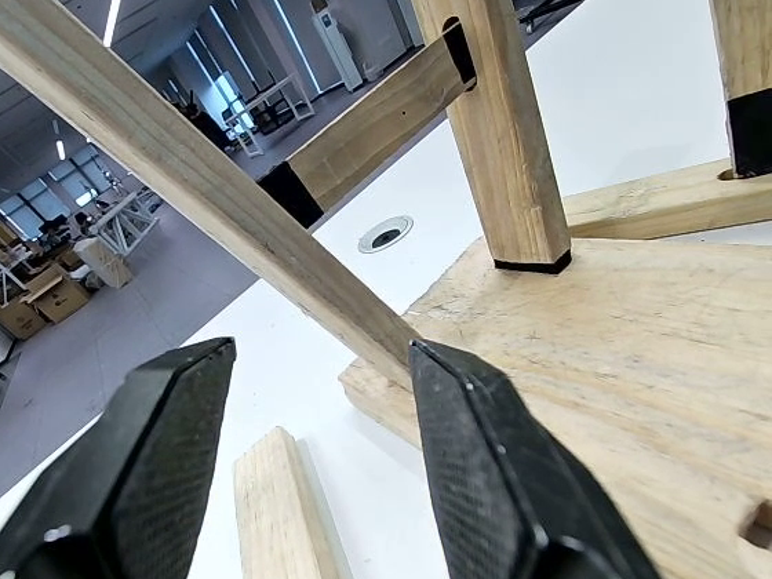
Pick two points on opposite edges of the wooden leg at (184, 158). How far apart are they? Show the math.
Real span ≈ 2.1 cm
Endpoints: (157, 192), (202, 136)
Span in pixels = √((202 - 157)² + (192 - 136)²) = 72 px
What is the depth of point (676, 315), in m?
0.158
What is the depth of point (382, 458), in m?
0.212
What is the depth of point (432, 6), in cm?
17.2
